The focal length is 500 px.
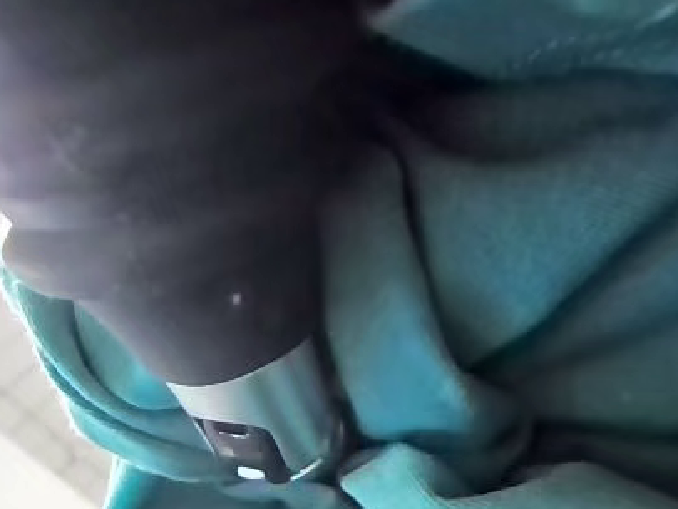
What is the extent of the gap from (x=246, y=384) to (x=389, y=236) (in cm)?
2.9

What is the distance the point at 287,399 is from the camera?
0.08 m

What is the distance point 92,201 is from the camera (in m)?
0.06

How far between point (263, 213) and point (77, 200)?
22mm

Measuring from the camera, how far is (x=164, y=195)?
6.4 cm

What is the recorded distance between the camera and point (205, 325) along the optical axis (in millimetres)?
71

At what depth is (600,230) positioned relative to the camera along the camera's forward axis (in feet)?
0.19

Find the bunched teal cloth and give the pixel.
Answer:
(635,273)

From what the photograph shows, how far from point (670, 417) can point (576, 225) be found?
0.094 ft

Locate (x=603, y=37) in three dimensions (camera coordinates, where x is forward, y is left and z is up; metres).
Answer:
(0.054, -0.027, 0.022)

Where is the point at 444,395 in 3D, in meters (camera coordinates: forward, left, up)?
(0.067, -0.014, -0.019)

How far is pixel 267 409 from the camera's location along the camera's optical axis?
0.249 feet

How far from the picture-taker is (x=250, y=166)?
0.07 m

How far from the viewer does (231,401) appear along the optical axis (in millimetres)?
75
